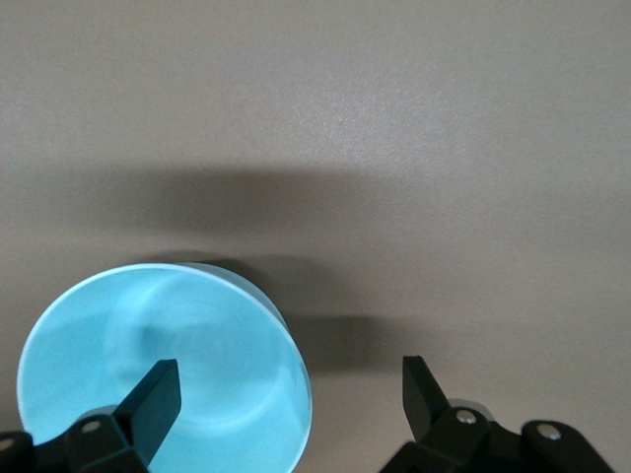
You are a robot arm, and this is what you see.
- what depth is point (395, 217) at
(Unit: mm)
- Point (395, 217) sits about 188 mm away.
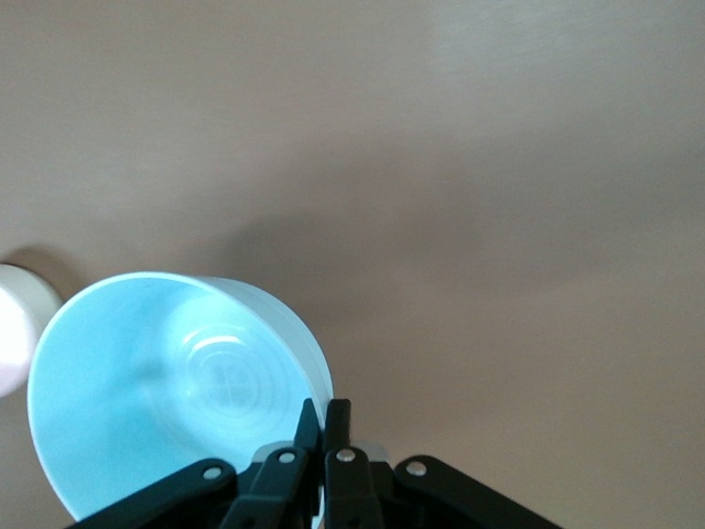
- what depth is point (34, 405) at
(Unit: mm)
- Point (34, 405) sits about 161 mm away.
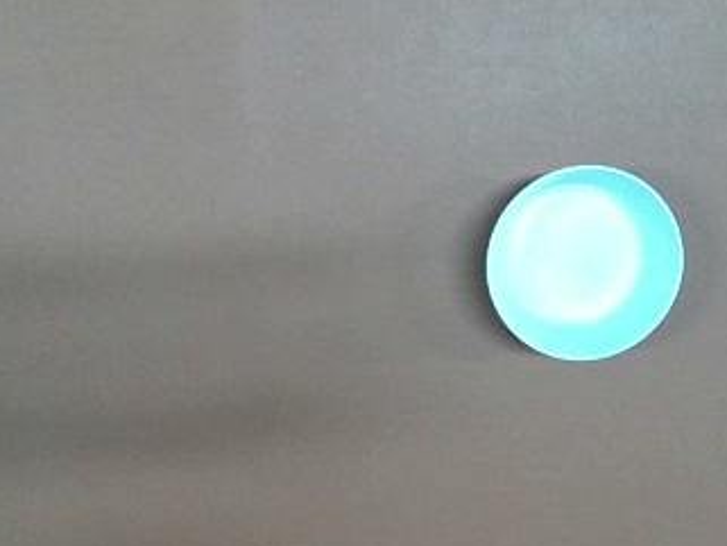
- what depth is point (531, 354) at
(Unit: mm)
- Point (531, 354) sits about 587 mm away.
